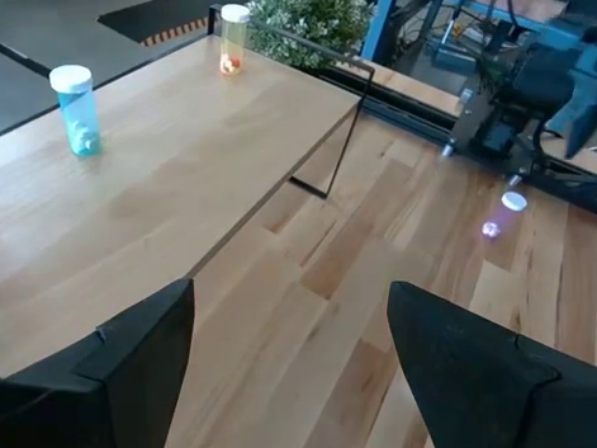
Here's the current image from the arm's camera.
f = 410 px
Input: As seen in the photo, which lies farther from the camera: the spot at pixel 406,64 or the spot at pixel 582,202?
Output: spot at pixel 406,64
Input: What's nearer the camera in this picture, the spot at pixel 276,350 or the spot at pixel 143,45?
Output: spot at pixel 276,350
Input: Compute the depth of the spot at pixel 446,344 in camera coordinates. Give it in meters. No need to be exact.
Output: 0.08
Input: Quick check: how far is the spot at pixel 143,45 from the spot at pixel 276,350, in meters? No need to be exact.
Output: 2.65
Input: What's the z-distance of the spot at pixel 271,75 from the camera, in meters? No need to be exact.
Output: 0.44
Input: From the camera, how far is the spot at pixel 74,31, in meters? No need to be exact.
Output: 2.49
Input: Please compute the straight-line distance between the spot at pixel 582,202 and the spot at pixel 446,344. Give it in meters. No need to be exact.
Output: 0.67
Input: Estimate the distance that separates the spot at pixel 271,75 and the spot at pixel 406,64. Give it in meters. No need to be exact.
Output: 2.25
